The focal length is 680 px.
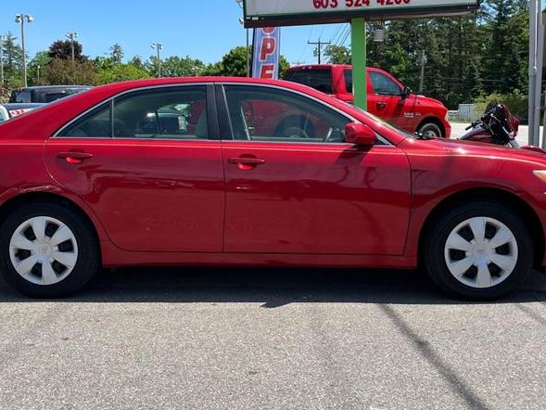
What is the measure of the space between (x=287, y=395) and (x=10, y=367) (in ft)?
5.15

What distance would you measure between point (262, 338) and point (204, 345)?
1.22 feet

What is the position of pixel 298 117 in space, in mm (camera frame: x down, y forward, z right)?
(-651, 5018, 192)

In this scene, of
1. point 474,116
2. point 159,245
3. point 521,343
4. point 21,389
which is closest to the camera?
point 21,389

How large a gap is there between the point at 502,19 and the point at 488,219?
79853 millimetres

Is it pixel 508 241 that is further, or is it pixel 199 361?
pixel 508 241

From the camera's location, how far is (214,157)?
4.84m

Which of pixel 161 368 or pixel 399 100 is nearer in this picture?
pixel 161 368

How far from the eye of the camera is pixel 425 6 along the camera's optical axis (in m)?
10.8

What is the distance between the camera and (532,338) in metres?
4.25

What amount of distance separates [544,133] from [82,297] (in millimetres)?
8932

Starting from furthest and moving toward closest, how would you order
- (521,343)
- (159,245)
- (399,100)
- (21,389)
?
(399,100), (159,245), (521,343), (21,389)

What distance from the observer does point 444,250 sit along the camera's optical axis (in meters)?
4.88

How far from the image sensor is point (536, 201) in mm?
4844

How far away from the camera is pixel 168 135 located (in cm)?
500

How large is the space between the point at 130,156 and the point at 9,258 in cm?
117

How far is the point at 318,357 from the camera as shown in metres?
3.92

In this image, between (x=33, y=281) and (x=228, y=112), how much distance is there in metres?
1.89

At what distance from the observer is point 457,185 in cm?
482

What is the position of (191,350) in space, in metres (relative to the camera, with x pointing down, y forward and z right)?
(0.86, 4.05, -0.49)

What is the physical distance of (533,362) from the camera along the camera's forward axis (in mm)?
3870

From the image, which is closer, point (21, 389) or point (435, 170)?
point (21, 389)

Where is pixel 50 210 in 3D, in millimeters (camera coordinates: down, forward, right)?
(37, 4894, -1616)
